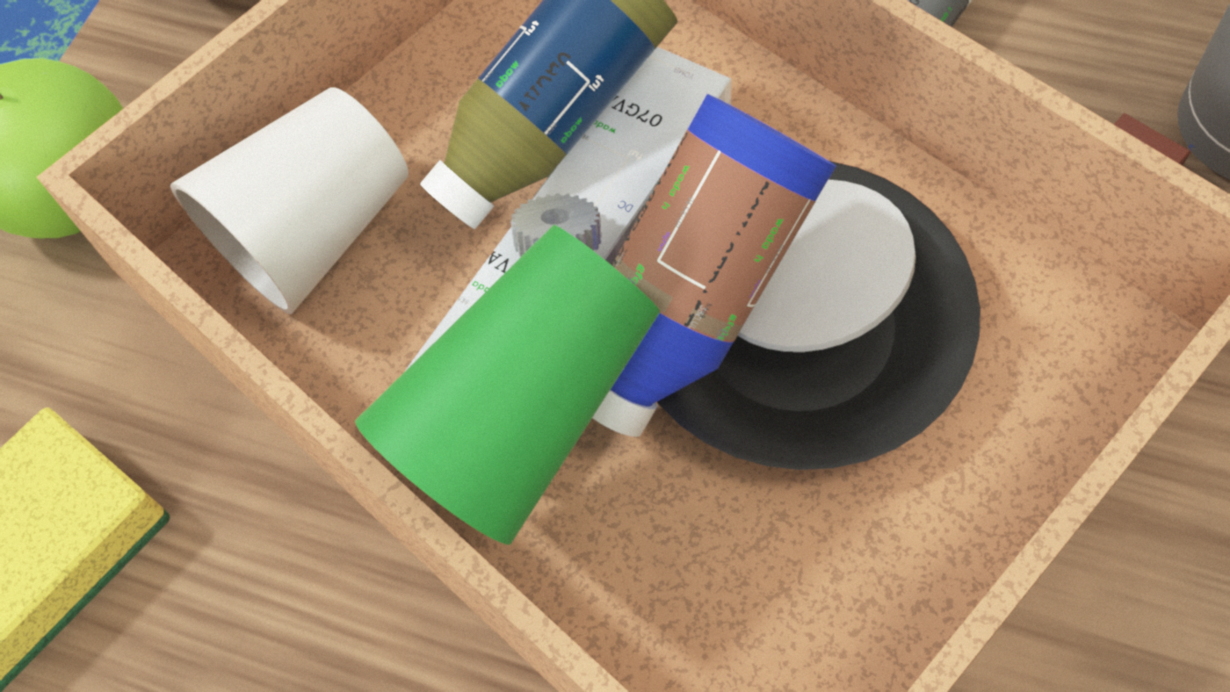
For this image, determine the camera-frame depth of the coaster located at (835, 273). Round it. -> 21 inches.
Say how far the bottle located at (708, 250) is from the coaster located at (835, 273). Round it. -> 3 inches.
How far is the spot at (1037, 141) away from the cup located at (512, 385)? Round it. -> 10 inches.
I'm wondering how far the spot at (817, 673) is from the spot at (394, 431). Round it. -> 7 inches.
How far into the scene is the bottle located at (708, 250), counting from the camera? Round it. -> 18 inches.
